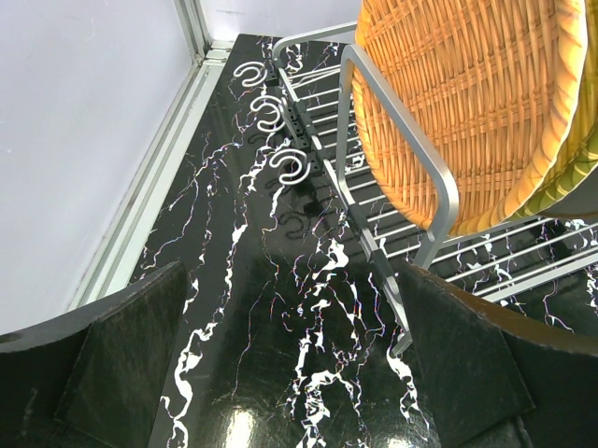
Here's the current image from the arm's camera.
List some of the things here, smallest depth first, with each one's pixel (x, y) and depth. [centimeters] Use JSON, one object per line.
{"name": "orange wicker basket", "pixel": [493, 85], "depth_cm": 17.6}
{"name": "metal dish rack", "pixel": [314, 105], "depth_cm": 55.9}

